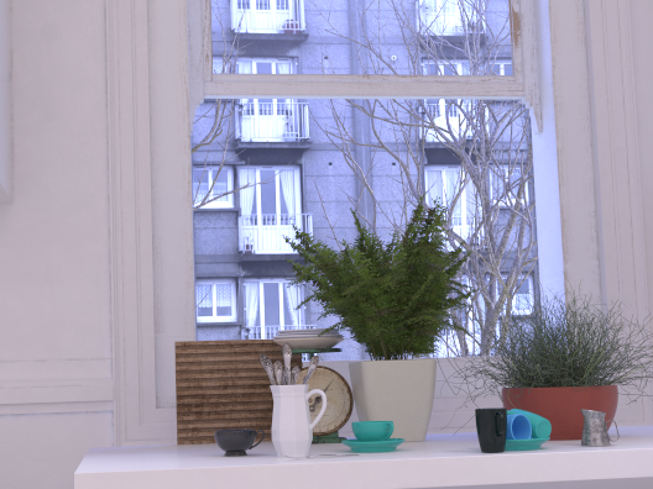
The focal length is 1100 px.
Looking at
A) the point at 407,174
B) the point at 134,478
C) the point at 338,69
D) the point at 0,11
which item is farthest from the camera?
the point at 407,174

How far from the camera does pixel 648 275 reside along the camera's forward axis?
3.07 meters

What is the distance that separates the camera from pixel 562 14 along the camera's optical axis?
316 cm

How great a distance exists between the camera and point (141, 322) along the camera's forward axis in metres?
2.80

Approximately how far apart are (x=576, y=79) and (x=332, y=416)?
1.32m

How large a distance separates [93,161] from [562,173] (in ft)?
4.23

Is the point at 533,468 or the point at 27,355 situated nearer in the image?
the point at 533,468

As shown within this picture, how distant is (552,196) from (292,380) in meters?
1.37

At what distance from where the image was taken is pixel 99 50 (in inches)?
113

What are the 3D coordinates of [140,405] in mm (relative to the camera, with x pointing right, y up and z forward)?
(-476, -412, 2771)

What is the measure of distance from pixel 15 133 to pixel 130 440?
842mm

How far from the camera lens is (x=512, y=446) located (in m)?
1.97

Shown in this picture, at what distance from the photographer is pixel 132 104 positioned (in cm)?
286

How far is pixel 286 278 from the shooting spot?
6.27m

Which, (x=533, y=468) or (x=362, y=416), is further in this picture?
(x=362, y=416)

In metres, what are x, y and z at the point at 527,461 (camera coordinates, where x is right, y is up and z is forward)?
(0.34, -0.37, 1.89)

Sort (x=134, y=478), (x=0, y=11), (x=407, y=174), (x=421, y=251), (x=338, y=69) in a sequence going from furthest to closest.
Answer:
(x=407, y=174) → (x=338, y=69) → (x=0, y=11) → (x=421, y=251) → (x=134, y=478)

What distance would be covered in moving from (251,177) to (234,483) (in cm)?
459

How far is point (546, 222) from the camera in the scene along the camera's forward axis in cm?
319

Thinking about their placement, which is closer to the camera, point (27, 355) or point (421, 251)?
point (421, 251)

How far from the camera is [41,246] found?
2781mm

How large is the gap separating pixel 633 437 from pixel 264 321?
13.4 feet

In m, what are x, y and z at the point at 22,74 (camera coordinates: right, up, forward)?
(-0.79, 0.44, 2.83)
